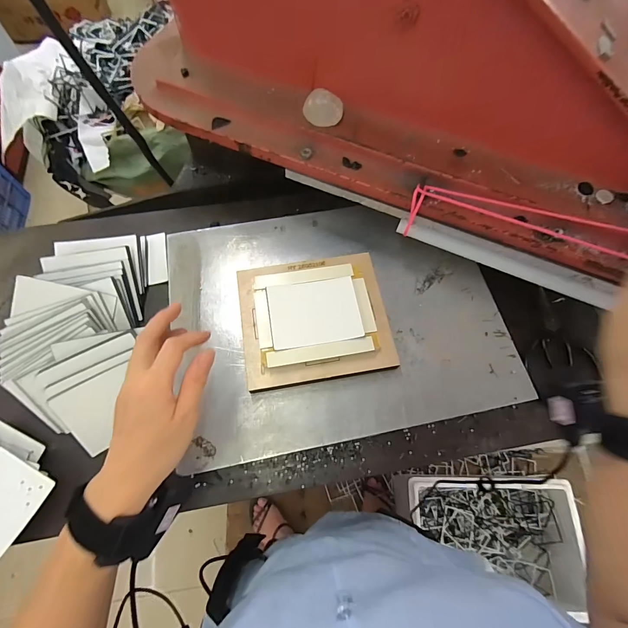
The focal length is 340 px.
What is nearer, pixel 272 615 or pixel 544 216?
pixel 272 615

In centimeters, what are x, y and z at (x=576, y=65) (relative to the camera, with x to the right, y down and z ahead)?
(23.4, -22.1, 30.5)

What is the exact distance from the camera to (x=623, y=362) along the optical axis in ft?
0.834

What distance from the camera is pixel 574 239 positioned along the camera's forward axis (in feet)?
1.262

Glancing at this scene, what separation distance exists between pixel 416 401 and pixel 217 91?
476 millimetres

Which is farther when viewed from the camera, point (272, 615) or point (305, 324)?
point (305, 324)

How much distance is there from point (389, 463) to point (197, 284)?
332 millimetres

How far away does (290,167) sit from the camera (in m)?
0.436

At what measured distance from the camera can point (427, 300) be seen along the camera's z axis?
45.7 centimetres

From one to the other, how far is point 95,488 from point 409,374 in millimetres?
331

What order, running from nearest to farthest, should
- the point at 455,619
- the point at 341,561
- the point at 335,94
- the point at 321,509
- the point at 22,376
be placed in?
the point at 455,619
the point at 341,561
the point at 22,376
the point at 335,94
the point at 321,509

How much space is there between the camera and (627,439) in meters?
0.264

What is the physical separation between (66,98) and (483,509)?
5.522 ft

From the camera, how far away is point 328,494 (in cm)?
118.9

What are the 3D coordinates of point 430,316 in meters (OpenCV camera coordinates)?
(0.153, 0.004, 0.448)

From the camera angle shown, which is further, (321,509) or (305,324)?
(321,509)

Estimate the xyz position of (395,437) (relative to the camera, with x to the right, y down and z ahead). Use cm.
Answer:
(9.9, 15.0, 41.6)

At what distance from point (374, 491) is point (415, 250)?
98.5cm

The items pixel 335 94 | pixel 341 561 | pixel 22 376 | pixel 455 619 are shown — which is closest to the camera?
pixel 455 619

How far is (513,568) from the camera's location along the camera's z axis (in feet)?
3.438

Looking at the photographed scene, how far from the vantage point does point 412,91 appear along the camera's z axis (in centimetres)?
40.6

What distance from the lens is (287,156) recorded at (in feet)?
1.409

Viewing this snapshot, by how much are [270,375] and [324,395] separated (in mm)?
69
